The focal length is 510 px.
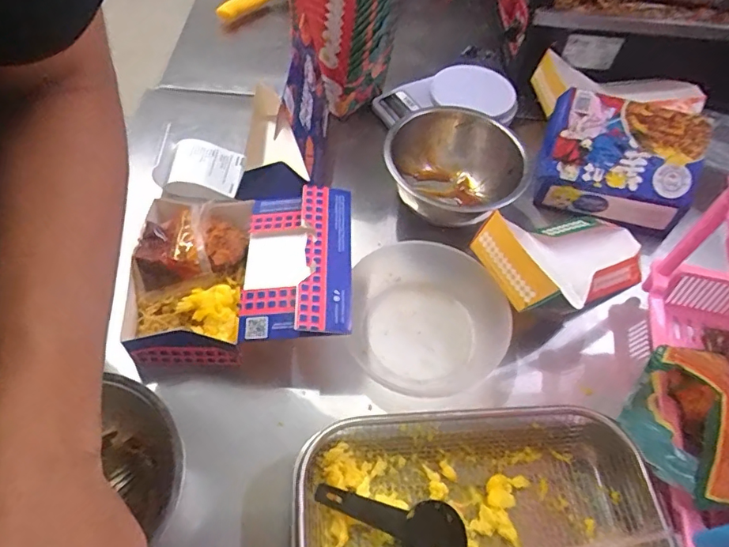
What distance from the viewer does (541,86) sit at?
28.55 inches

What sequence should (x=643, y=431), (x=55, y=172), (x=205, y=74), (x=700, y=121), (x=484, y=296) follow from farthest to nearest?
(x=205, y=74), (x=700, y=121), (x=484, y=296), (x=643, y=431), (x=55, y=172)

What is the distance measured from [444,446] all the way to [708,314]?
0.367 m

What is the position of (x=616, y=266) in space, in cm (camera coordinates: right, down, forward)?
(28.6, -0.8, 57.3)

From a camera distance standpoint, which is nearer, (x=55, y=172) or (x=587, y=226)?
(x=55, y=172)

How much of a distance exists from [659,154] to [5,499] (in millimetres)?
687

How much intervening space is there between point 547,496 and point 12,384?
16.82 inches

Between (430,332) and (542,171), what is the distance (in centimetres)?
26.9

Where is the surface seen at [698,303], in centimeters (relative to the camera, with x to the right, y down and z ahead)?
(39.2, 3.5, 59.4)

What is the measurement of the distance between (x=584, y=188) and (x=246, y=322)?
43.8 cm

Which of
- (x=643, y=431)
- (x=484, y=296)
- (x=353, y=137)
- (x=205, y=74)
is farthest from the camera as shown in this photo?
(x=205, y=74)

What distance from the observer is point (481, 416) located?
0.439 metres

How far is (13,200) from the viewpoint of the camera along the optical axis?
285 millimetres

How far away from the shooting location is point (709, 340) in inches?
22.41

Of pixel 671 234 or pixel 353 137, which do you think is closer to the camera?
pixel 671 234

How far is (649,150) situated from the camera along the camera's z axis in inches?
24.08

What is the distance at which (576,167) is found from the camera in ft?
2.022

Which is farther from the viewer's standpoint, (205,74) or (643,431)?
(205,74)

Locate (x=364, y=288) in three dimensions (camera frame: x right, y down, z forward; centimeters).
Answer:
(0.0, 1.7, 56.5)

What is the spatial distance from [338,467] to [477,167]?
16.43 inches

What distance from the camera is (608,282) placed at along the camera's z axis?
0.576m

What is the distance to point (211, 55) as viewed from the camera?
91.8cm

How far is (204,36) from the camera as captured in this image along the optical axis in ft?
3.007
